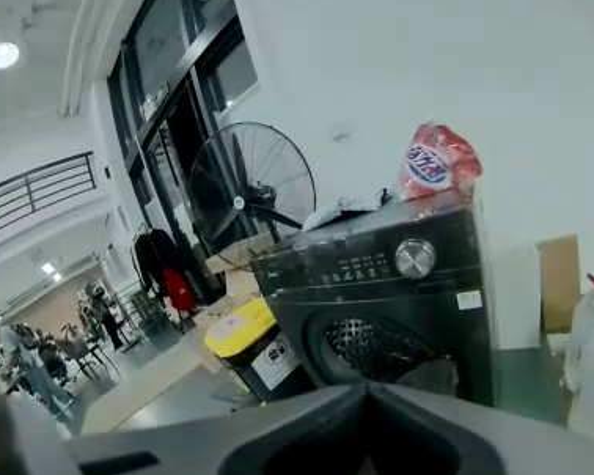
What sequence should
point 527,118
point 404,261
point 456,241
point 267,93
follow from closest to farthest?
point 456,241, point 404,261, point 527,118, point 267,93

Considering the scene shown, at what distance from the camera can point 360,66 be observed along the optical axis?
1.026 meters

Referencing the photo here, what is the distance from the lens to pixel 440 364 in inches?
15.07

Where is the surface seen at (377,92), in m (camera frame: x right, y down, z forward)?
(0.346, -0.706, 1.015)

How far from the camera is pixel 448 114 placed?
2.773 feet

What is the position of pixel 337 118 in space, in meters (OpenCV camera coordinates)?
(0.184, -0.626, 1.194)

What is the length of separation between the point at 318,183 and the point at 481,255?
45.60 inches

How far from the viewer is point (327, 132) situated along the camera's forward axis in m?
1.252

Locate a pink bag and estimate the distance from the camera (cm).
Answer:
(437,162), 52.8 cm

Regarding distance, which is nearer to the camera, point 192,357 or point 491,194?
point 491,194

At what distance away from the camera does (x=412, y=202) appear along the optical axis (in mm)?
553

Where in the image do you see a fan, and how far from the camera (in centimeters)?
(247, 198), 126.6 centimeters

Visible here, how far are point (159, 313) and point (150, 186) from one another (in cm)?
191.8

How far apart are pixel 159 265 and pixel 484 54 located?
3698mm

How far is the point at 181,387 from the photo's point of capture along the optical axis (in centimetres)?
186.1

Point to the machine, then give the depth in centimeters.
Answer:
(374, 290), 43.7 centimeters

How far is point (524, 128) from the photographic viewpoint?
654 millimetres

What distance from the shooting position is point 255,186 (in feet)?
4.293

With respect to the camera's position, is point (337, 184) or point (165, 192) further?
point (165, 192)

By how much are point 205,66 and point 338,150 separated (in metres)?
1.942
